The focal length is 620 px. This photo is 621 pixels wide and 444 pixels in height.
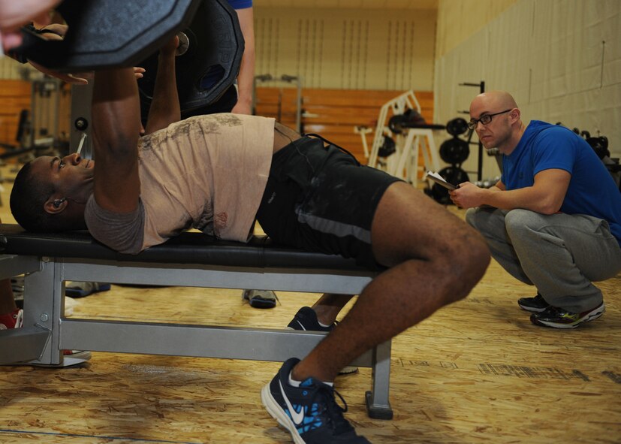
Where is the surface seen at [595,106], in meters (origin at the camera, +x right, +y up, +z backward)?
(1.95, 0.79, -4.24)

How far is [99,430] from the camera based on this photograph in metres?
1.32

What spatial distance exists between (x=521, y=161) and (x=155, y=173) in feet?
5.23

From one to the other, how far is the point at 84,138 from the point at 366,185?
164cm

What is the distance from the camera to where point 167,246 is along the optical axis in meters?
1.42

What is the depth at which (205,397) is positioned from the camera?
153 centimetres

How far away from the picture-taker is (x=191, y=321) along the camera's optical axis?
2.22 m

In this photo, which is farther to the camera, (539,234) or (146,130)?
(539,234)

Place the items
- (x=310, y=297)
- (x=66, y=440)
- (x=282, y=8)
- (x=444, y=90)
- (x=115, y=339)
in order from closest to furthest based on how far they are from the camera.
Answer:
(x=66, y=440)
(x=115, y=339)
(x=310, y=297)
(x=444, y=90)
(x=282, y=8)

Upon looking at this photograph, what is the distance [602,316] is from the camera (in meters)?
2.48

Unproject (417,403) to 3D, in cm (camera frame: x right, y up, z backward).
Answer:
(27, -45, -154)

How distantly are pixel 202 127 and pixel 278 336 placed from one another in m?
0.52

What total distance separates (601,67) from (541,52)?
1.48 metres

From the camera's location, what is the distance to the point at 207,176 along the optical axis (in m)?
1.40

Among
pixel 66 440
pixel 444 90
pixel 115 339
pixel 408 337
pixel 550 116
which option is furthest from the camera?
pixel 444 90

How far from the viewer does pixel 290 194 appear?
1.37m

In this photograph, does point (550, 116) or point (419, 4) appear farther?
point (419, 4)

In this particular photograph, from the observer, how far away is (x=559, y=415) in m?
1.48

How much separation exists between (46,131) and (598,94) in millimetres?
9032

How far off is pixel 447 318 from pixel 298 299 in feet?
2.10

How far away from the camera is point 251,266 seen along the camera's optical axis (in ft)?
4.59

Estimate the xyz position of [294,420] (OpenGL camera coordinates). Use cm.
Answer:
(-3, -40, -125)

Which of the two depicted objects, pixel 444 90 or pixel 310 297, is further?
pixel 444 90
